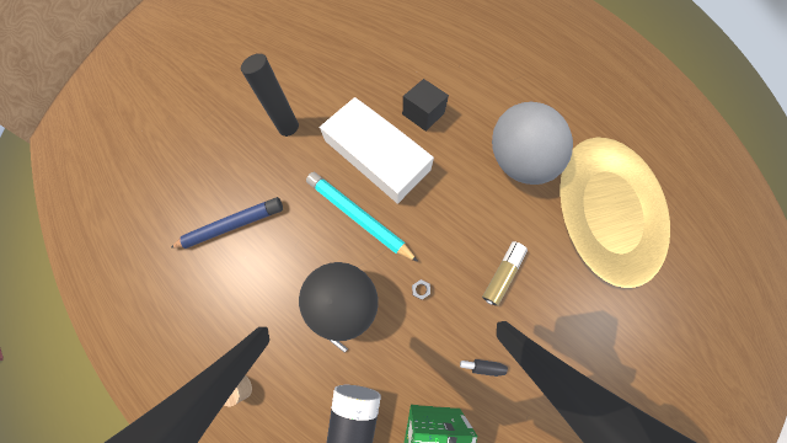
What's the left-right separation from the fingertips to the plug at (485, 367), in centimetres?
right by 7.5
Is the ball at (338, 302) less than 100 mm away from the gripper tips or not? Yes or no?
Yes
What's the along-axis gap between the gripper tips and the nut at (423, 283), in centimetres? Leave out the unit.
10.4
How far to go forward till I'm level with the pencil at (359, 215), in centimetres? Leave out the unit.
12.1
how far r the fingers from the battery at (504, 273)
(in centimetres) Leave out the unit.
13.3
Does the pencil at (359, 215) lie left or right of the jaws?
left
